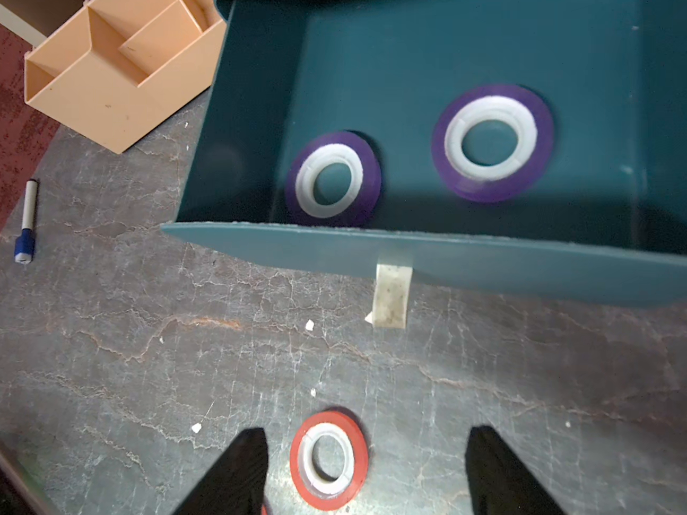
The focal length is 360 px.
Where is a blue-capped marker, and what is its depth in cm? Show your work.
Location: (25, 224)
Edge pixels: (23, 264), (30, 179)
Apparent span = √((30 − 23)² + (264 − 179)²) = 85 px
Real span ≈ 10.7 cm
Distance = focal length × real span ÷ apparent span = 360 × 10.7 ÷ 85 = 45.3 cm
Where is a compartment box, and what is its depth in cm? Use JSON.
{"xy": [118, 60], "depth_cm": 33.5}
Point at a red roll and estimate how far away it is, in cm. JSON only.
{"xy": [329, 460], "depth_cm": 23.3}
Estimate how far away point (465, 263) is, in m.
0.119
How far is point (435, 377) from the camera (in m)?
0.225
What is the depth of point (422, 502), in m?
0.208
